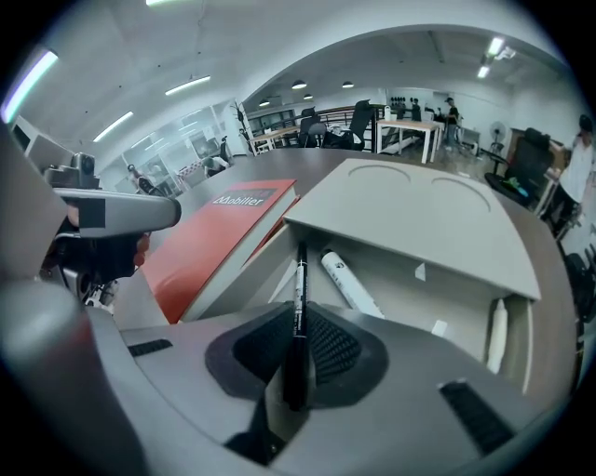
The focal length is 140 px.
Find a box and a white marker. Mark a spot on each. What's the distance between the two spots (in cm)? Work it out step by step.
Box: at (419, 219), depth ≈ 9.4 cm
White marker: at (348, 282), depth ≈ 10.0 cm
Offset in the image plane ≈ 7.7 cm
Depth offset = 10.0 - 9.4 = 0.6 cm
Total distance = √(offset in the image plane² + depth offset²) = √(7.7² + 0.6²) = 7.7 cm
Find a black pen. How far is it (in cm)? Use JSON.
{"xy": [298, 306], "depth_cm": 10.6}
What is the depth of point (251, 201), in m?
0.199
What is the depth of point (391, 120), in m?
1.430
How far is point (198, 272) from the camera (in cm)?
12.2
